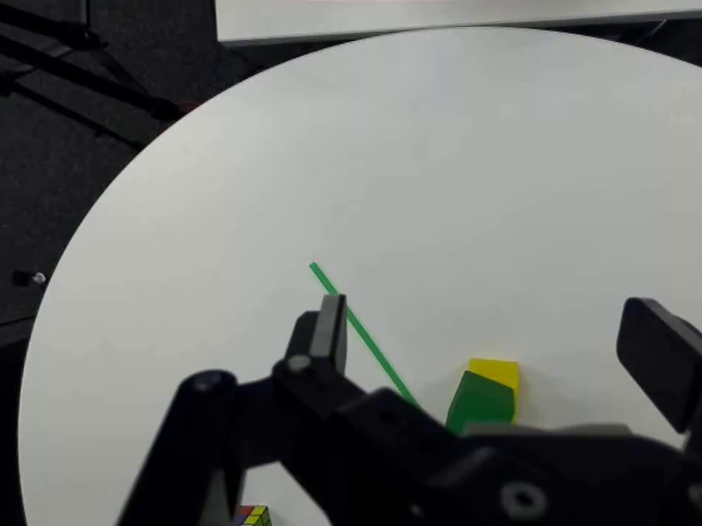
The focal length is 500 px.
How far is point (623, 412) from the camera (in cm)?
51.6
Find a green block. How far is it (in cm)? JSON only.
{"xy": [481, 404], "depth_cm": 44.1}
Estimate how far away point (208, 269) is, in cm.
60.0
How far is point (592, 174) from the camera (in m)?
0.487
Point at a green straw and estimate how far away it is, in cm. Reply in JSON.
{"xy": [316, 267], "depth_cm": 56.7}
